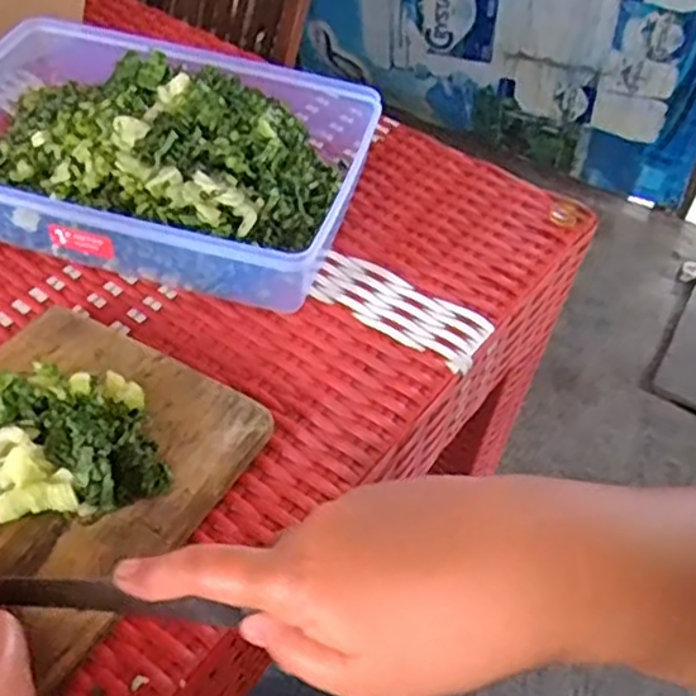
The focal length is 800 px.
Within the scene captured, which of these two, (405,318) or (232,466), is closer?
(232,466)

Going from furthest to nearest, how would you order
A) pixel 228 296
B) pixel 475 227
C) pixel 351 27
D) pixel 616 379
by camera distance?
pixel 351 27
pixel 616 379
pixel 475 227
pixel 228 296

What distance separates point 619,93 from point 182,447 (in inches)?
61.04

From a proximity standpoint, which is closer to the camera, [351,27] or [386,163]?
[386,163]

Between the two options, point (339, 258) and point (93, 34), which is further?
point (93, 34)

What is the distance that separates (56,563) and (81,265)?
21.0 centimetres

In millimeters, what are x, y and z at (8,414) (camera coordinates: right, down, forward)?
(-162, 32, 372)

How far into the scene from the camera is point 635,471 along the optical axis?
1276mm

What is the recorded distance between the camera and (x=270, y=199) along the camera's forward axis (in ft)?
1.604

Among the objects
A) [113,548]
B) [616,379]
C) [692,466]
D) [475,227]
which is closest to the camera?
[113,548]

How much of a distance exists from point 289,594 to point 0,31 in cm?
49.6

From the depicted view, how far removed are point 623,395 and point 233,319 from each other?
1130mm

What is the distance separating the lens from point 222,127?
48.8cm

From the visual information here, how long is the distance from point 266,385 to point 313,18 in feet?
5.245

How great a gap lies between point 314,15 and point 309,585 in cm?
178.0

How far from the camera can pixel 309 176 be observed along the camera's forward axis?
527mm

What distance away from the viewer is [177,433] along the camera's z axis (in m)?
0.392

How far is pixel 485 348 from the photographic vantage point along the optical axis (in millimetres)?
479

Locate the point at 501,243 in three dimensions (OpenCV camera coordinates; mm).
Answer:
(101, -69, 531)

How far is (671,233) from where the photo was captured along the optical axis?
1.775m

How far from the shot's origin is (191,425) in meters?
0.396

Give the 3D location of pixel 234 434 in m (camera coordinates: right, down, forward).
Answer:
(-0.056, 0.043, 0.394)

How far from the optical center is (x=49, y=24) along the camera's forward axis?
0.568m
